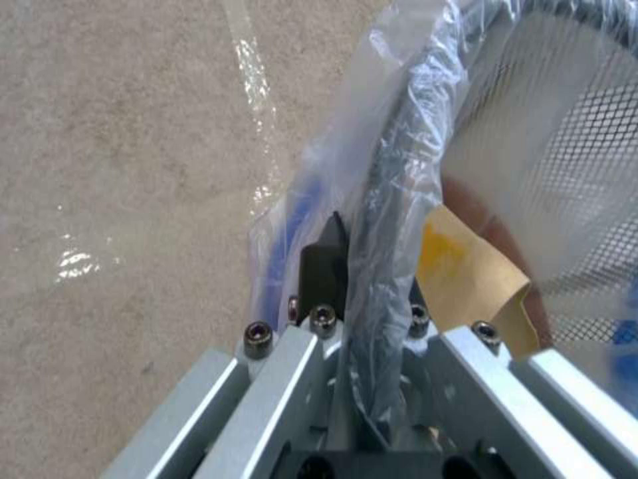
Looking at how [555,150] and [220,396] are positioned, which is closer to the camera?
[220,396]

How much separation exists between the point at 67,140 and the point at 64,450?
0.284m

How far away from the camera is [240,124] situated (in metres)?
0.518

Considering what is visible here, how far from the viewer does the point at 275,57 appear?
0.576 metres

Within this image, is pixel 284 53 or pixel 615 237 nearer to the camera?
pixel 615 237

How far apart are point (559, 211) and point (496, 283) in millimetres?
73

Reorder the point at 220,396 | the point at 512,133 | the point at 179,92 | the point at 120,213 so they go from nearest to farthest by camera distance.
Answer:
1. the point at 220,396
2. the point at 512,133
3. the point at 120,213
4. the point at 179,92

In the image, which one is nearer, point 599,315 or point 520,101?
point 520,101

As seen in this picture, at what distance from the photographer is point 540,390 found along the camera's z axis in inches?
2.85

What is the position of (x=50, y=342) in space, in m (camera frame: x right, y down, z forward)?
(-0.306, 0.090, 0.363)

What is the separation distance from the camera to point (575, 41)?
0.391ft

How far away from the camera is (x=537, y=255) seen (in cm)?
20.0

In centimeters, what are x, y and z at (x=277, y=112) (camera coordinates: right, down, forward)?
(-7.1, -15.8, 54.9)

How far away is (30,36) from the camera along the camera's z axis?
435 mm

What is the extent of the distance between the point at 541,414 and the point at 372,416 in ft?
0.132

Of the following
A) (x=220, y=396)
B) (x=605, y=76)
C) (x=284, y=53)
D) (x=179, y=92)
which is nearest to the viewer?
(x=220, y=396)

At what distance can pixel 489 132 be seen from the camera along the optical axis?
15.8 cm

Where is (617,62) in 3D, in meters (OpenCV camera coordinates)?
(0.112, -0.049, 0.122)

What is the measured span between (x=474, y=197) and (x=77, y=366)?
0.428 metres

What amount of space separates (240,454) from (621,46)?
16.0 centimetres

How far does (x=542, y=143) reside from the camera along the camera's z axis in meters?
0.159

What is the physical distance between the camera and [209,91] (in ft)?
1.683

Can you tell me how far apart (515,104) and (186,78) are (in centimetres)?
48.6
